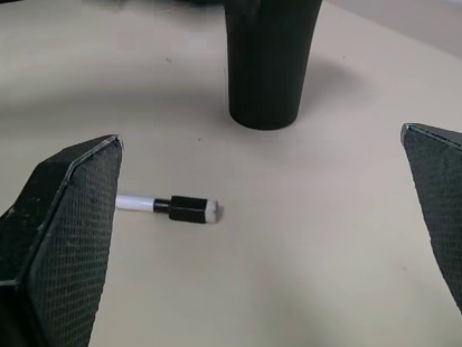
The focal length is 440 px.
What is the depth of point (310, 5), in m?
0.320
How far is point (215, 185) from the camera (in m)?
0.304
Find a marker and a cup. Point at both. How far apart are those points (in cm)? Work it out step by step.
Marker: at (181, 208), depth ≈ 27.2 cm
Cup: at (253, 52), depth ≈ 33.3 cm
Offset in the image plane ≈ 11.6 cm
Depth offset = 33.3 - 27.2 = 6.1 cm
Straight-line distance = √(offset in the image plane² + depth offset²) = √(11.6² + 6.1²) = 13.1 cm
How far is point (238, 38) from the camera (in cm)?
33.4
